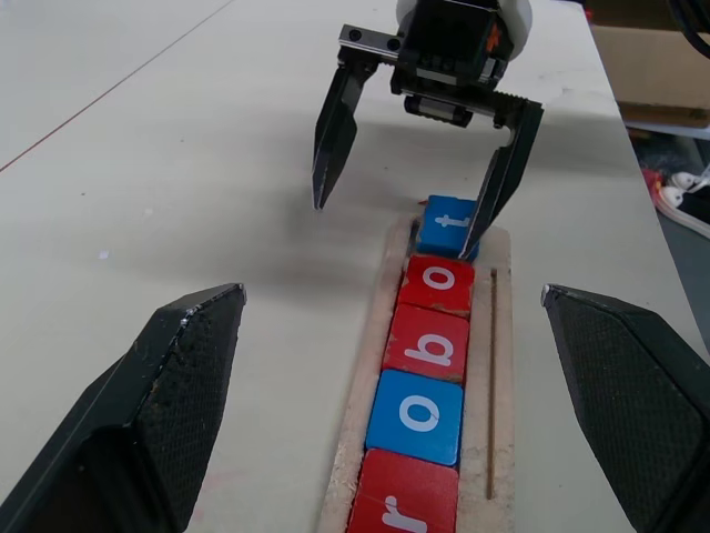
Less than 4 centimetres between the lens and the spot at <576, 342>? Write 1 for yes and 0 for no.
0
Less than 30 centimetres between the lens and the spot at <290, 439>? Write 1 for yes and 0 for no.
1
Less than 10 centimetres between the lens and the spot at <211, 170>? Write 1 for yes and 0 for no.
0
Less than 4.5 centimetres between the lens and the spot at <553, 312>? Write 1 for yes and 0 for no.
0
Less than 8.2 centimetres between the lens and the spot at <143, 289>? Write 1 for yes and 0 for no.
0
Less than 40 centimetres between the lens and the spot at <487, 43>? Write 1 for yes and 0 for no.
1
